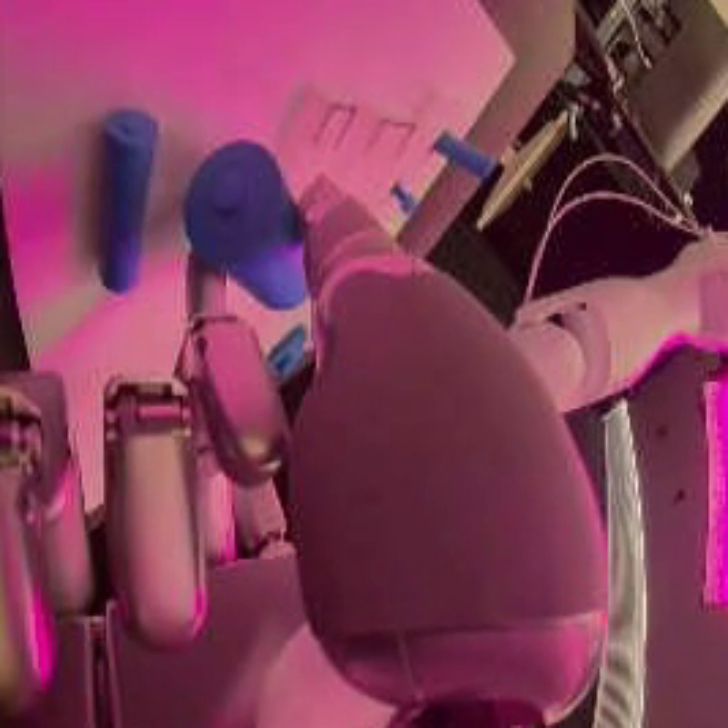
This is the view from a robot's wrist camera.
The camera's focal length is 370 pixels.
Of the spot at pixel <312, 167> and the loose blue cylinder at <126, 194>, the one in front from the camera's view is the loose blue cylinder at <126, 194>.
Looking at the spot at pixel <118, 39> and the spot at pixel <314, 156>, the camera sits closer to the spot at pixel <118, 39>.
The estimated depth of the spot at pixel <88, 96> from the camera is 6.3 cm.
